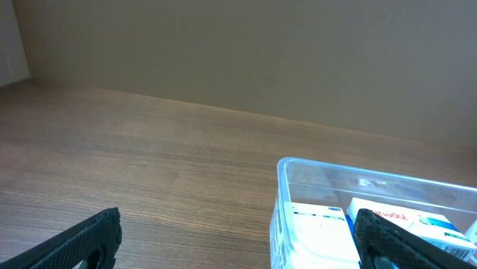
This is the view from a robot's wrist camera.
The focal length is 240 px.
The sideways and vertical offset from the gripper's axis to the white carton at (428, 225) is 0.218 metres right and 0.143 metres down.
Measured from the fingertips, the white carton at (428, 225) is 0.292 metres away.
